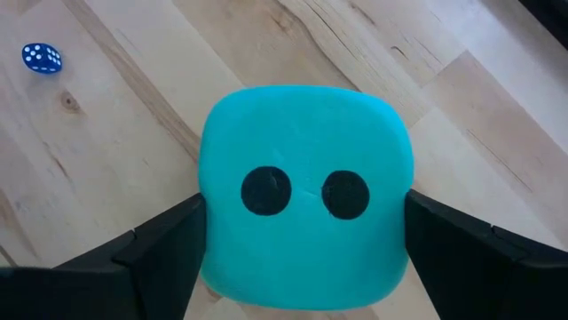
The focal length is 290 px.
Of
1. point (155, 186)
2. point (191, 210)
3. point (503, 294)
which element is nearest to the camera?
point (503, 294)

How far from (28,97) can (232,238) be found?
7.03 inches

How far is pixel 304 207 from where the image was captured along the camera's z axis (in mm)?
99

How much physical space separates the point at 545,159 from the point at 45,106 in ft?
1.063

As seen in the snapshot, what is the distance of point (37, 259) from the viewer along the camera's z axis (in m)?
0.171

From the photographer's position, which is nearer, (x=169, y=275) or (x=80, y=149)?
(x=169, y=275)

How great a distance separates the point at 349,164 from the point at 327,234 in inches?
0.99

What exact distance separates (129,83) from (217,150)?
4.81 inches

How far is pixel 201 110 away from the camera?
0.604ft

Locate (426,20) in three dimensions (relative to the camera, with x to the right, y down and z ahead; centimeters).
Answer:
(9.8, -9.4, 19.6)

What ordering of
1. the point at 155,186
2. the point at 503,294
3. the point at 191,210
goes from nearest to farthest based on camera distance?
the point at 503,294
the point at 191,210
the point at 155,186

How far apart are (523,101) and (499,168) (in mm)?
49

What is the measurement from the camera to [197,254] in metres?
0.092

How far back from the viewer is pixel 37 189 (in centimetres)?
17.5

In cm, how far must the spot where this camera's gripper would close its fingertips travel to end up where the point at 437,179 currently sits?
11.6

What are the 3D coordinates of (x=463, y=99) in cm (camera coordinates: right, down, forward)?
(12.0, -3.9, 19.0)

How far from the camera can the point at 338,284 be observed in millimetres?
100

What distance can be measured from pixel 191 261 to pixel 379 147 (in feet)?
0.239

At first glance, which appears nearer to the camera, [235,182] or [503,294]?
[503,294]

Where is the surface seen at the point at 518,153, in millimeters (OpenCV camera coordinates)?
(155, -3, 187)

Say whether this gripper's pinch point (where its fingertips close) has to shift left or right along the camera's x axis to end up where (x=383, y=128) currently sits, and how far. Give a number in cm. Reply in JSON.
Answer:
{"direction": "right", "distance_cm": 2.6}

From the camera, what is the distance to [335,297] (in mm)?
100

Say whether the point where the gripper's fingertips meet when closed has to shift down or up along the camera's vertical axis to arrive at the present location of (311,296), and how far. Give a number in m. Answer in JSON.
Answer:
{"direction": "down", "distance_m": 0.029}

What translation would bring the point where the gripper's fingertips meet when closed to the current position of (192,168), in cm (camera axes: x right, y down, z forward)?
(-6.7, -1.2, 7.1)

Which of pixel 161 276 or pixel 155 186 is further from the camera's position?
pixel 155 186

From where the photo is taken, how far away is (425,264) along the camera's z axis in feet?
0.289

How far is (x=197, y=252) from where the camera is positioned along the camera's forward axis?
0.092 metres
